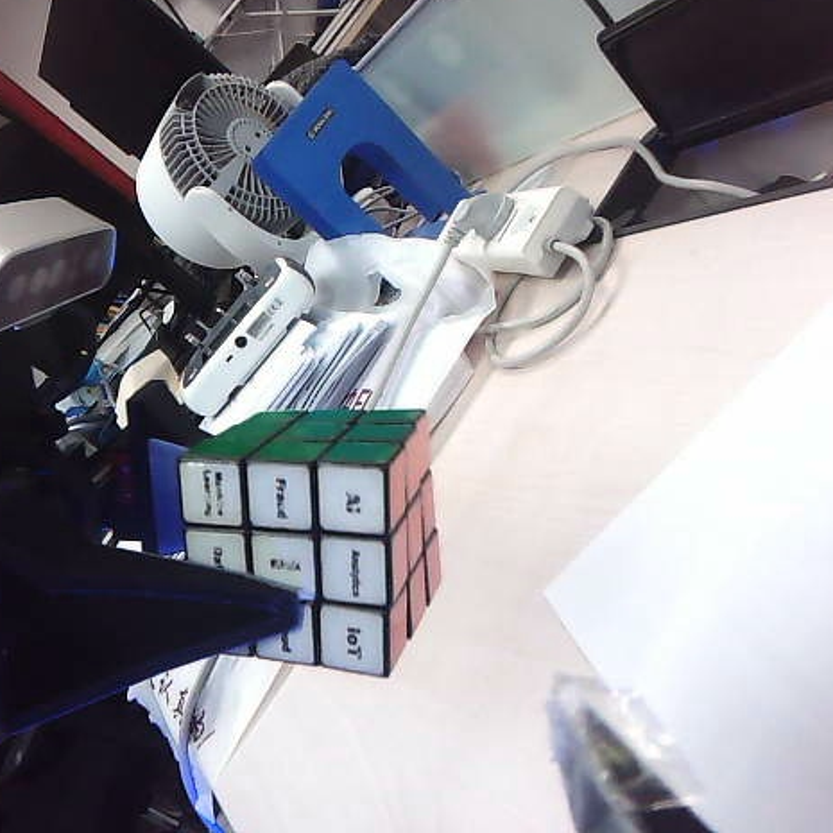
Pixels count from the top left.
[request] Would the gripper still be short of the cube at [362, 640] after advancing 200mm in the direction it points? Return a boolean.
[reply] false
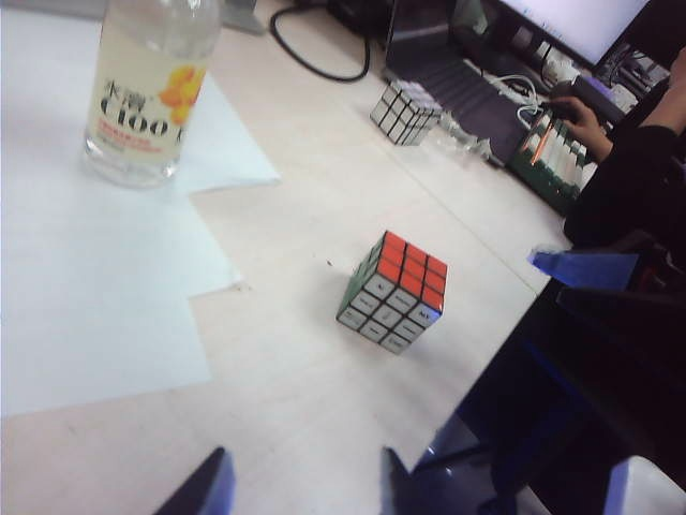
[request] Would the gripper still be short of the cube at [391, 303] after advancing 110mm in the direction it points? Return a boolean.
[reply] true
